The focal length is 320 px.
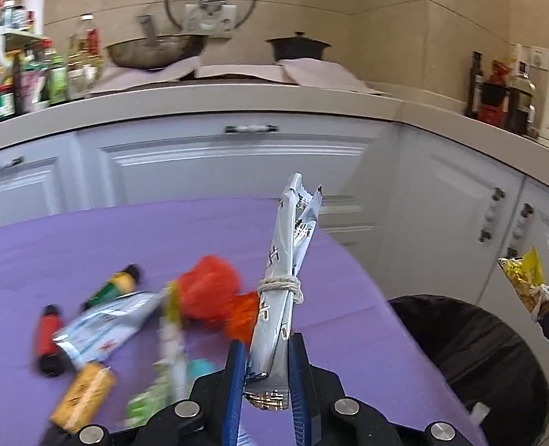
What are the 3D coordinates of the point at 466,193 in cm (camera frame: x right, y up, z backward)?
(42.2, 7.9, -60.1)

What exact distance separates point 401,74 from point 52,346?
1.098 meters

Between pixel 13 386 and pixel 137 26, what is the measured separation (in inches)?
47.54

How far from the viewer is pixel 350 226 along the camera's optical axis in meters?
0.891

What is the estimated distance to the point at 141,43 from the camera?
0.672 m

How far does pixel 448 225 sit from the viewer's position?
66.2cm

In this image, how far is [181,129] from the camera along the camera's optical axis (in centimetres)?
64.3

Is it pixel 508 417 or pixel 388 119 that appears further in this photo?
pixel 388 119

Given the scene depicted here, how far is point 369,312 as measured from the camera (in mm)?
259

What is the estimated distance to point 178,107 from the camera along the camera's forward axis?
611 millimetres

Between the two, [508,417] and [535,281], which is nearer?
[535,281]

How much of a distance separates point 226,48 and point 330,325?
3.756ft

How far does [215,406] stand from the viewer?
73mm

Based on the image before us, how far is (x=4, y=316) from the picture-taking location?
0.214m

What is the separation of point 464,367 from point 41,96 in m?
1.142

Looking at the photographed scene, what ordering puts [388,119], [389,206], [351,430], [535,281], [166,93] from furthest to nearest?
[389,206], [388,119], [166,93], [535,281], [351,430]

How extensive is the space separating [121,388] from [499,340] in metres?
0.454

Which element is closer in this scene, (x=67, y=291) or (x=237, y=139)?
(x=67, y=291)

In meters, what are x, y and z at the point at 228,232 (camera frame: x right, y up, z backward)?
(-0.055, -0.012, -0.378)

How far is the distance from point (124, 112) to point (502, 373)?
80.2 cm

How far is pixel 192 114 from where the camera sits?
0.635 meters

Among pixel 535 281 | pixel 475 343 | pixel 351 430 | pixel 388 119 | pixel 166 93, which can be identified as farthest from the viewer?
pixel 388 119

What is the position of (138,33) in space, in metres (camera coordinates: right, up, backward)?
(-0.492, 0.735, -0.944)
